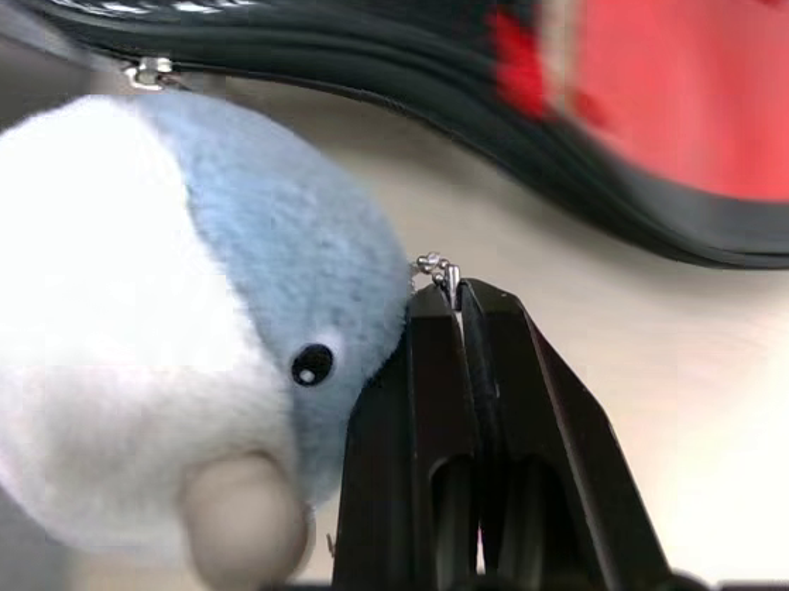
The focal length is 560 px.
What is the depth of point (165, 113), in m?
0.077
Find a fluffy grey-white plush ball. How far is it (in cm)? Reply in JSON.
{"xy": [168, 323], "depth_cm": 6.8}
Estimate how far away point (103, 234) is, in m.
0.070
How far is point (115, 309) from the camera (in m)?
0.069
